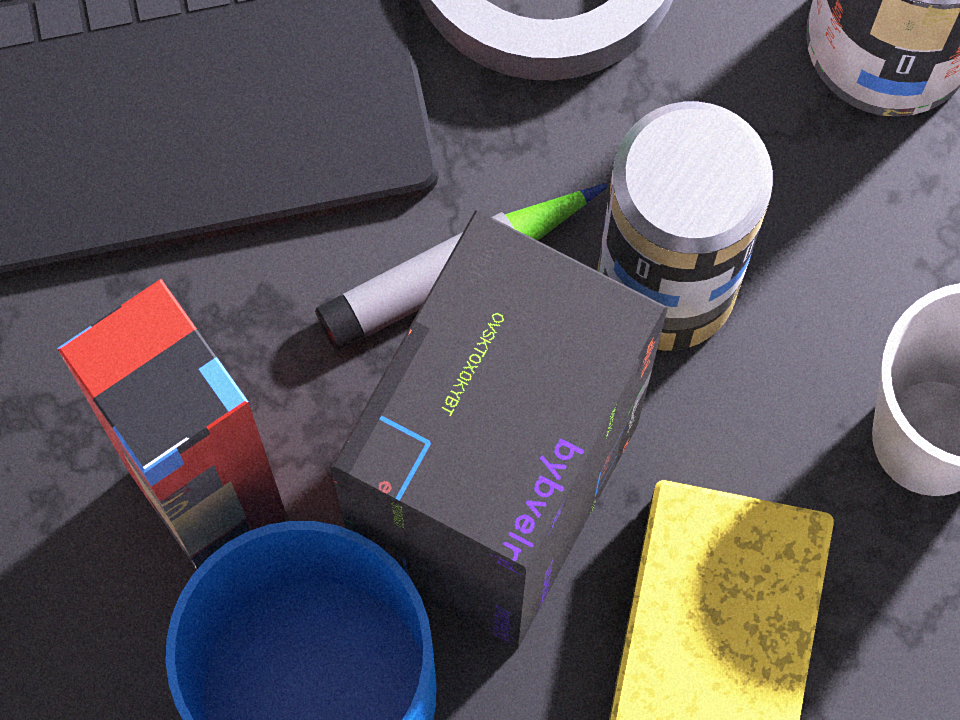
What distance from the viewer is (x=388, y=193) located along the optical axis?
1.028 metres

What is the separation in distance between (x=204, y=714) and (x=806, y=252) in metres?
0.284

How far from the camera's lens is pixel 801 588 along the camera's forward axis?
97.1 cm

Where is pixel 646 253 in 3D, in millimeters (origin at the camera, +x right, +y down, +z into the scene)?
(56, -36, 914)

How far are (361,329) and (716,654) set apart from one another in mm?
178

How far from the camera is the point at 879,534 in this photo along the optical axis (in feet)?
3.304

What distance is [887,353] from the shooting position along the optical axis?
0.928 metres

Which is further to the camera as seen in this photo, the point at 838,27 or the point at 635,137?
the point at 838,27

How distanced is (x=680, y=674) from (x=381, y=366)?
0.164 meters

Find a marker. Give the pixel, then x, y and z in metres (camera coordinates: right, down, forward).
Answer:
(421,272), at (-0.022, -0.032, 1.013)

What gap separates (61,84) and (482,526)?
0.977ft

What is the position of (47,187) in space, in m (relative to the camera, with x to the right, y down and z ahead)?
(-0.163, -0.065, 1.028)

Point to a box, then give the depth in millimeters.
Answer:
(176,422), 831 millimeters

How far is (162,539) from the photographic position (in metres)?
1.006

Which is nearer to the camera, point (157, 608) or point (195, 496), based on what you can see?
point (195, 496)

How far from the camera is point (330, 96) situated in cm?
103.7

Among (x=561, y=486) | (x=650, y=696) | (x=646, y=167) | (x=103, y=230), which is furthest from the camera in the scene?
(x=103, y=230)

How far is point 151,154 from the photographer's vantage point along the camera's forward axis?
103.1 cm

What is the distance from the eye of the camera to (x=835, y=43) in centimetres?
100.9
